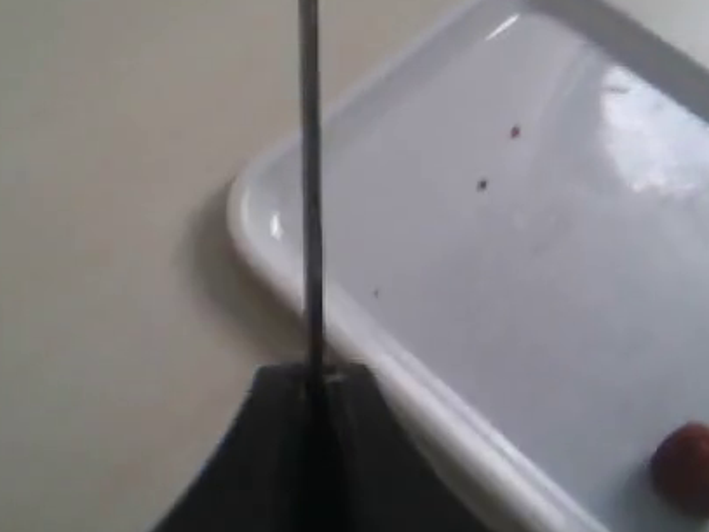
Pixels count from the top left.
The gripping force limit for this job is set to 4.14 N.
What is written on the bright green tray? The tray is not green but white or pale grey, and no writing is visible on it.
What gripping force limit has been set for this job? 4.14 N
The spot at pixel <248, 510> is how far from the camera? Use cm. No need to be exact. 8 centimetres
Camera distance of the spot at pixel <9, 220>? Use cm. No need to be exact. 27 centimetres
Could you estimate how far the tray @ <276, 222> is from the camera? Use cm. No need to be exact. 28 centimetres
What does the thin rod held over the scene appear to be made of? It appears to be made of metal.
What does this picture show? A thin rod extends from a dark gripper over a pale surface and a shiny tray with a few small specks and a rounded object on it.
